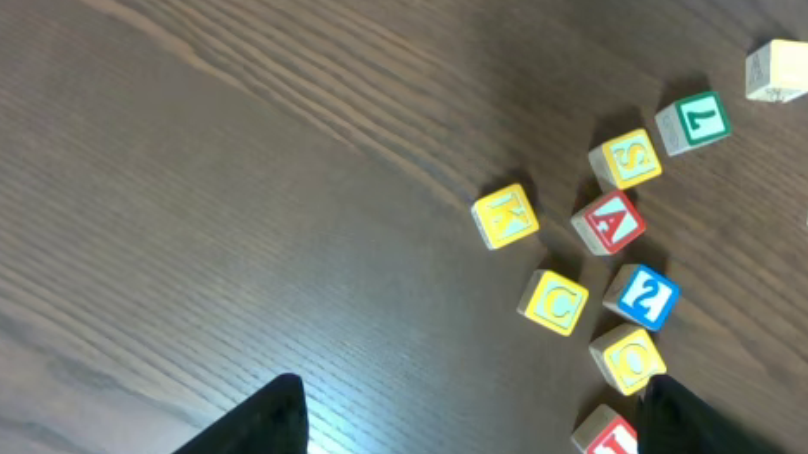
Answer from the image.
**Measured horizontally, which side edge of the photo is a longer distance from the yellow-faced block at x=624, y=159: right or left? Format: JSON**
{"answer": "left"}

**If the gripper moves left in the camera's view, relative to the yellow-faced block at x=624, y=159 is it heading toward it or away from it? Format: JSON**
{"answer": "away from it"}

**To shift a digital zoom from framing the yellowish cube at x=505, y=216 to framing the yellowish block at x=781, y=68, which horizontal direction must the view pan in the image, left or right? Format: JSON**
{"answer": "right"}

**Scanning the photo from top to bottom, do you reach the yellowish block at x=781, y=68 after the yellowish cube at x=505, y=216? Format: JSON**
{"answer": "no"}

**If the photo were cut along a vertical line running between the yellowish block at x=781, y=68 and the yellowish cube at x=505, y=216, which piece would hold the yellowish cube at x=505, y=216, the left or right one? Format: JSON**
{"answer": "left"}

